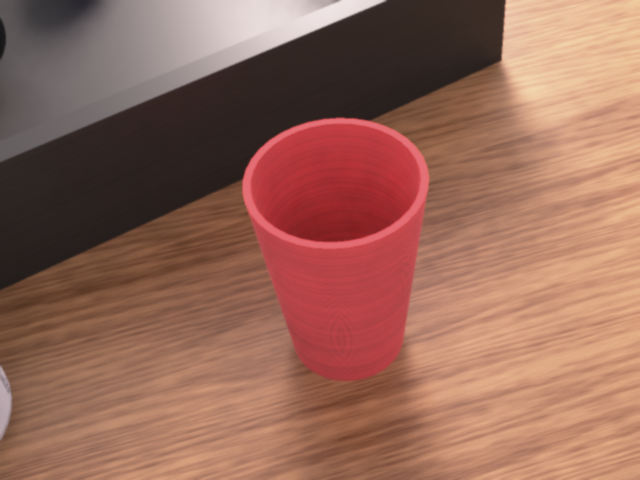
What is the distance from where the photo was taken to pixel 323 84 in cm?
54.8

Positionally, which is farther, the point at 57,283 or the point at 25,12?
the point at 25,12

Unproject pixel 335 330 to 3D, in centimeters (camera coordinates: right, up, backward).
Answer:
(0.6, -3.8, -43.2)

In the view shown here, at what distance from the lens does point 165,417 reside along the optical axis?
1.511ft

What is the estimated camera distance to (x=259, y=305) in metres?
0.500

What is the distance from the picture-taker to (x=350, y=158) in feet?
1.456

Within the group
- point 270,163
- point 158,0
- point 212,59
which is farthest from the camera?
point 158,0

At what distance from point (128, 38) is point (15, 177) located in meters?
0.197

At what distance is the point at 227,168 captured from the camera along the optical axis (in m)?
0.550

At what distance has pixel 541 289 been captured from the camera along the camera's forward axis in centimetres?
49.5

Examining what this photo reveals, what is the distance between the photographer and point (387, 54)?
560 mm

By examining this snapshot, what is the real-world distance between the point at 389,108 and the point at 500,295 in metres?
0.145

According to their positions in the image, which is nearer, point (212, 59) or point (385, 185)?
point (385, 185)

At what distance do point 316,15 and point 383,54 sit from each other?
4.8cm

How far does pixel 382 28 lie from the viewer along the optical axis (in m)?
0.546

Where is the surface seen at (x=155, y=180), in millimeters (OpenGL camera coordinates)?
(-84, 30, -528)

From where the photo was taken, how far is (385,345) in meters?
0.453

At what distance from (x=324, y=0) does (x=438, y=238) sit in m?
0.216

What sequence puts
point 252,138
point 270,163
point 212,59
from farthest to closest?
point 252,138, point 212,59, point 270,163

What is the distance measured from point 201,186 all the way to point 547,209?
18.0cm

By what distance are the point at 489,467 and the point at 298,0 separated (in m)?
0.351

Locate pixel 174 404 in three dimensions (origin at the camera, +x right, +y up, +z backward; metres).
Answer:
(-0.065, -0.074, -0.465)
